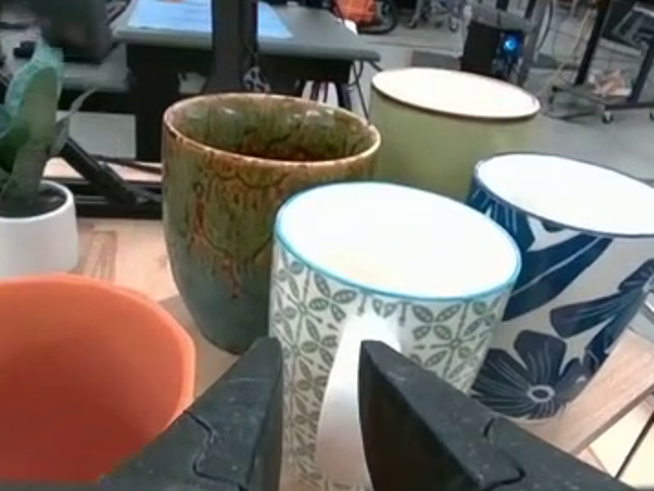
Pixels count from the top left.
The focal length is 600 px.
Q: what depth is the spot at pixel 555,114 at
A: Roughly 211.9 in.
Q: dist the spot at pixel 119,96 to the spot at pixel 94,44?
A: Roughly 40.0 in.
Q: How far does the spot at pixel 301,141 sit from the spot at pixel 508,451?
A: Roughly 11.0 in.
